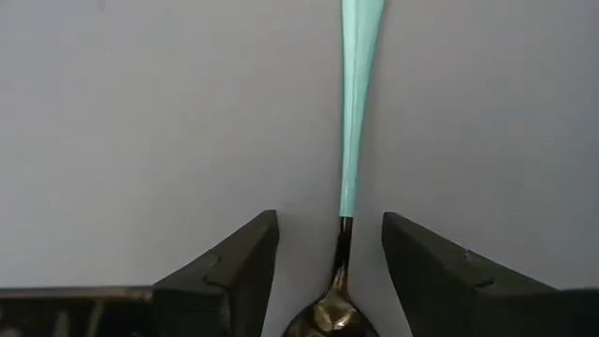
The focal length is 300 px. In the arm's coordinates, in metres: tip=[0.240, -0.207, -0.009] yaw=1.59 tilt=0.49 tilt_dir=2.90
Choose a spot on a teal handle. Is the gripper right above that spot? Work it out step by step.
Teal handle: at (358, 111)
Going straight down, the gripper lands at: (330, 224)
Error right in the image ≈ 0.009 m
Error up in the image ≈ 0.039 m
Image right, in the arm's axes = (cos(yaw), sin(yaw)) = (cos(1.59), sin(1.59)) = (-0.019, 1.000)
Image up, in the arm's axes = (-sin(yaw), cos(yaw)) = (-1.000, -0.019)
Move = error right · image right + error up · image up = 0.009 · (-0.019, 1.000) + 0.039 · (-1.000, -0.019) = (-0.039, 0.008) m
Target = tip + move = (0.240, -0.207) + (-0.039, 0.008) = (0.201, -0.199) m
Distance to move = √((-0.039)² + 0.008²) = 0.040 m
Lined up (within 0.02 m)? 0.040 ≥ 0.02, so no
